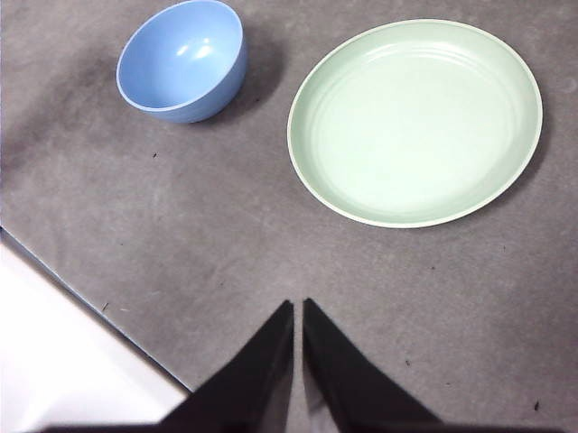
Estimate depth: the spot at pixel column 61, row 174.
17.8 inches.
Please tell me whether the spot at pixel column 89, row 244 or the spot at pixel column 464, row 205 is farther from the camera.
The more distant is the spot at pixel column 89, row 244.
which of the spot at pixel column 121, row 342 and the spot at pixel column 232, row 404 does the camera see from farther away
The spot at pixel column 121, row 342, I'd say.
